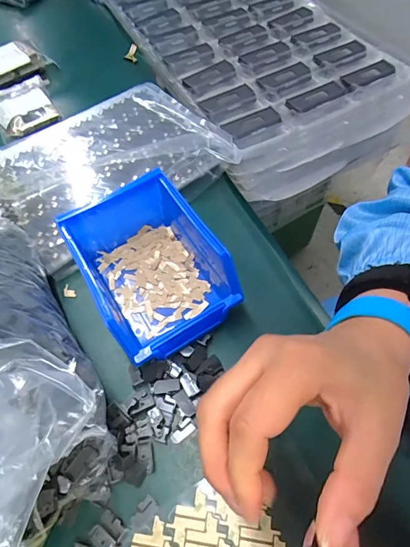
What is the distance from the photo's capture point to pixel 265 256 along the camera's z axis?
1.217 ft

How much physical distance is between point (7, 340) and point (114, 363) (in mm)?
106

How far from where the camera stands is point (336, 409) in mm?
172

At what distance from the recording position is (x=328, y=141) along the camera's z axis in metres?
0.481

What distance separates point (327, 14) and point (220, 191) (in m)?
0.395

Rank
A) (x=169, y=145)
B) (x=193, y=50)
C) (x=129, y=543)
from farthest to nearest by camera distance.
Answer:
1. (x=193, y=50)
2. (x=169, y=145)
3. (x=129, y=543)

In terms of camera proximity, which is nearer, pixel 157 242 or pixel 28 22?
pixel 157 242

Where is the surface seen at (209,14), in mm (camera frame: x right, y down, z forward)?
(7, -442, 620)

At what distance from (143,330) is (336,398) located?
0.200 metres

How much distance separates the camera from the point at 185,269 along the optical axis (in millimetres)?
368

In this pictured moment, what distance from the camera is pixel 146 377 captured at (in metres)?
0.315

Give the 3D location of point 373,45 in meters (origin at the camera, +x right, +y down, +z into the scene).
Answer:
(0.244, -0.330, 0.529)

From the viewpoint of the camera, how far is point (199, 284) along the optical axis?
36.0cm

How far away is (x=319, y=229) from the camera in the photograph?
134.3cm

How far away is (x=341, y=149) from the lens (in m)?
0.503

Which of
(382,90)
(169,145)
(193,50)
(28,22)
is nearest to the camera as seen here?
(169,145)

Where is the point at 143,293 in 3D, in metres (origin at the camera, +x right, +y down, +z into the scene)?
(-0.059, 0.018, 0.357)

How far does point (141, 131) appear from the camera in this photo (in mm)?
457

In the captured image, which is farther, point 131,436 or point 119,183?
point 119,183

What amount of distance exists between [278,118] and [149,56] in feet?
0.793

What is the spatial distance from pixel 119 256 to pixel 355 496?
0.293 meters

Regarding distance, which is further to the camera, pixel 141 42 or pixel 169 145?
pixel 141 42

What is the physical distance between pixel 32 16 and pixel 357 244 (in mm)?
722
